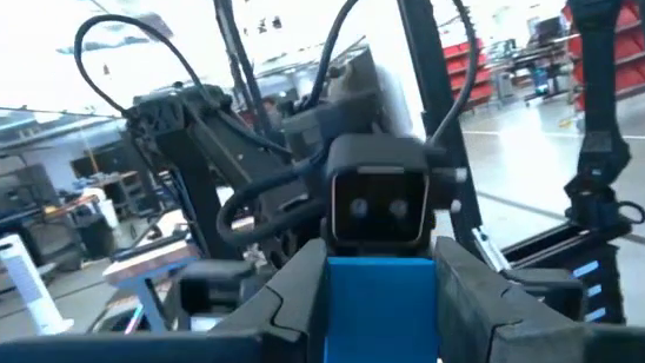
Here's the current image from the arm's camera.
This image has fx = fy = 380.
**Compared with the spot at <186, 286>, is the spot at <224, 147> farther from the camera?**
yes

**Compared with the spot at <48, 193>, is the spot at <334, 274> farther from the camera?**
no

**Compared with the spot at <485, 259>, is the spot at <168, 12> farther from the camera?**
yes

**In this picture, how far from the camera is the spot at <491, 78>?**
approx. 445.9cm

**Could you work out the distance between the spot at <48, 193> and the spot at <186, 286>?**
approx. 517.9cm

